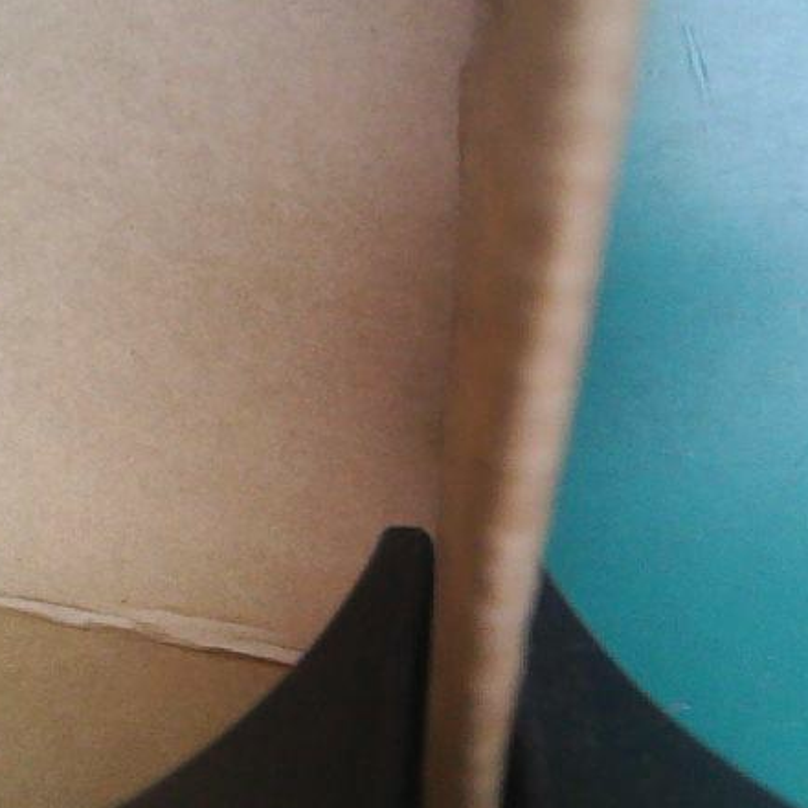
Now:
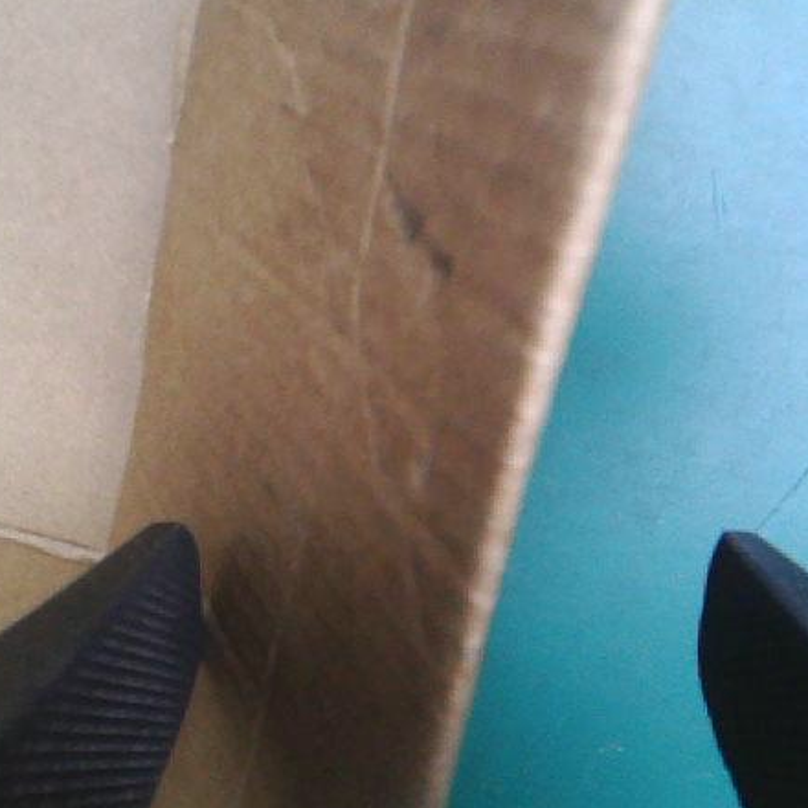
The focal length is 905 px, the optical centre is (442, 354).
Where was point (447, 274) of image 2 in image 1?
moved
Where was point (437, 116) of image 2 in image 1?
moved
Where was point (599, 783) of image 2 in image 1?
hidden
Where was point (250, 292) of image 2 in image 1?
moved
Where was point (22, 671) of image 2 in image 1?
on the gripper
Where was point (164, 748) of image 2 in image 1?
on the gripper
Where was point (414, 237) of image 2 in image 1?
moved
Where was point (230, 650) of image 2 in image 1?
moved
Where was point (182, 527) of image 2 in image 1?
on the gripper
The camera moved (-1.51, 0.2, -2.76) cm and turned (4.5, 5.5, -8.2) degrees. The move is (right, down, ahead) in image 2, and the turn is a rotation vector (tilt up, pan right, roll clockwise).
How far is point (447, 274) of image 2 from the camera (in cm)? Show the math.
Match in image 1: it moved, so can't triangulate
Depth by eye ~ 8.7 cm
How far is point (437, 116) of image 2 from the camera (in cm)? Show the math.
Match in image 1: it moved, so can't triangulate
Depth by eye ~ 9.0 cm
